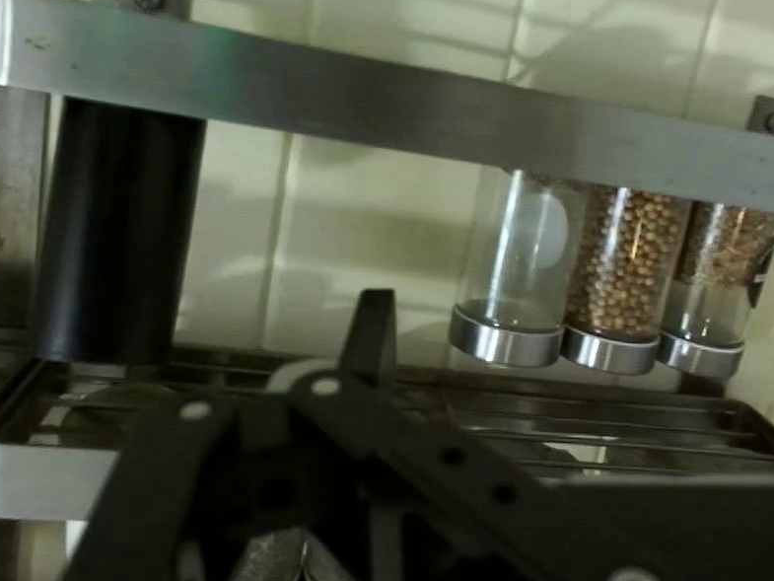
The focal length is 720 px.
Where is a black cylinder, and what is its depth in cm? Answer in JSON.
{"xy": [118, 225], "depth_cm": 20.3}
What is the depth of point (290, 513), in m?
0.116
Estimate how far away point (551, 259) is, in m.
0.269
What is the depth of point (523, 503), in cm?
8.2
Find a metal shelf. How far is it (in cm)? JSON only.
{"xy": [426, 108], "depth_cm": 21.1}
